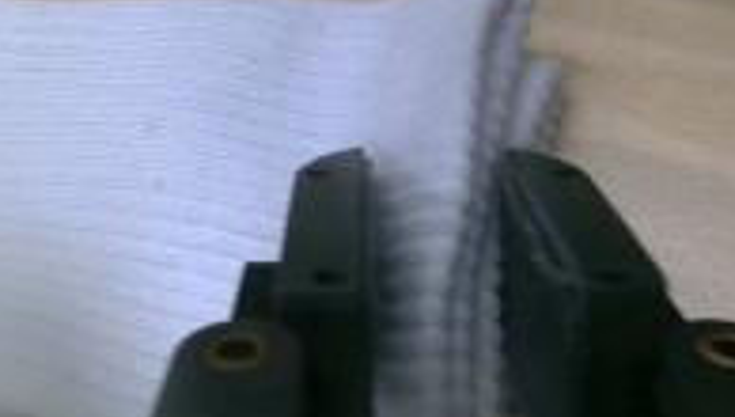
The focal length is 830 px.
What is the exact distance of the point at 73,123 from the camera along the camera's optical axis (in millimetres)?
128

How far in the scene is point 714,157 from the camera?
109mm

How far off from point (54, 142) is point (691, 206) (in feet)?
0.307

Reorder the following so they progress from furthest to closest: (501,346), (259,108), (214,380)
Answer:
(259,108)
(501,346)
(214,380)

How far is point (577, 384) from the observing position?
71 millimetres

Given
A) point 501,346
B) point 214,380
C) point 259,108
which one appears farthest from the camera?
point 259,108

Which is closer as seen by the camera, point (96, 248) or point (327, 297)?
point (327, 297)

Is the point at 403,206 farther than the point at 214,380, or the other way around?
the point at 403,206

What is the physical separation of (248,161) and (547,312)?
1.96 inches

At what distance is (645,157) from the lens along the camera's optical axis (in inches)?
4.40

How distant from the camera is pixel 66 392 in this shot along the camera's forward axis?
10.4cm

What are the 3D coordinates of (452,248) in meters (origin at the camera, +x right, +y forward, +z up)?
(0.009, 0.090, -0.004)

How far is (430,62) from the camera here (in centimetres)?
10.1

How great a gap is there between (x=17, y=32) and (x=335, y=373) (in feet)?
0.342

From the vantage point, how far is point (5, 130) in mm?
133

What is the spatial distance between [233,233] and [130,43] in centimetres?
4.4

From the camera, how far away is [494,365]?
3.53 inches

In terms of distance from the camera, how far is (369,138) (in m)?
0.102

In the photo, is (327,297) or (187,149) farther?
(187,149)

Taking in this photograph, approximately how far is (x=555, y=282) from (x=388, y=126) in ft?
0.114

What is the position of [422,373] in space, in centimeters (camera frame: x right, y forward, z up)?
(0.6, 8.7, -1.7)

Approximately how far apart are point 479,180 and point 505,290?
13 millimetres

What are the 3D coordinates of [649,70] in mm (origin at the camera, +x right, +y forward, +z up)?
(40, 116, 20)
